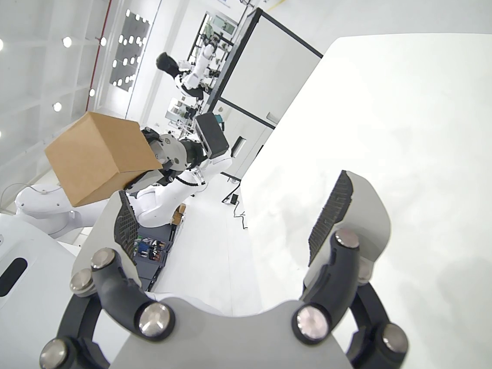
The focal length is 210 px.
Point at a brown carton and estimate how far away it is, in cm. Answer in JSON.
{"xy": [101, 152], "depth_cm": 24.1}
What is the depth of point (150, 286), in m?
4.962
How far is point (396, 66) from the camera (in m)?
0.360
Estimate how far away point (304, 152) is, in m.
0.538
